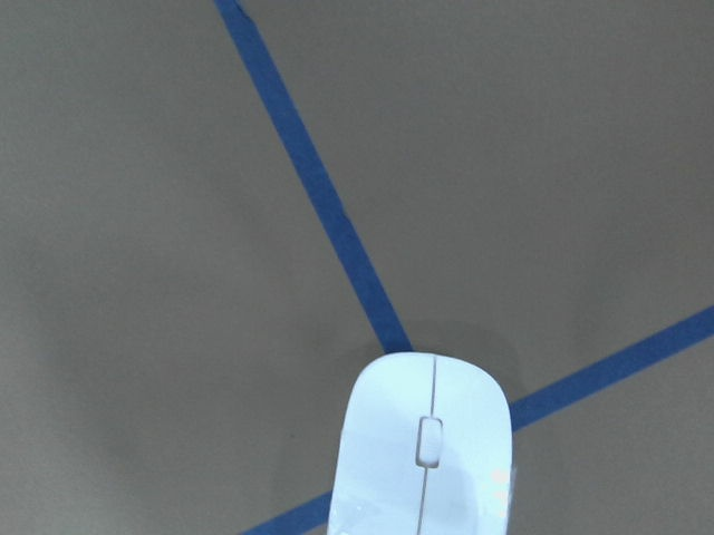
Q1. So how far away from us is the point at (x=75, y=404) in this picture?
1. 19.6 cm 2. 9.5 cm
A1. 1

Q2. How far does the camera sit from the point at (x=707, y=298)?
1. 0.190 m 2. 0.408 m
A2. 1

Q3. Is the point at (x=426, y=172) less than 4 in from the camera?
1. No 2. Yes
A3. 1

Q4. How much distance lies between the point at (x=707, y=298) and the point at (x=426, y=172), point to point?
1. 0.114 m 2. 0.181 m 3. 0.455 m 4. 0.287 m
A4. 1

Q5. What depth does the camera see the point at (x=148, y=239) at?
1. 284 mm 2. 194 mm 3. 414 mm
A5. 2

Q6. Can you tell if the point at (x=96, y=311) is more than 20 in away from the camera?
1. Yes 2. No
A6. 2

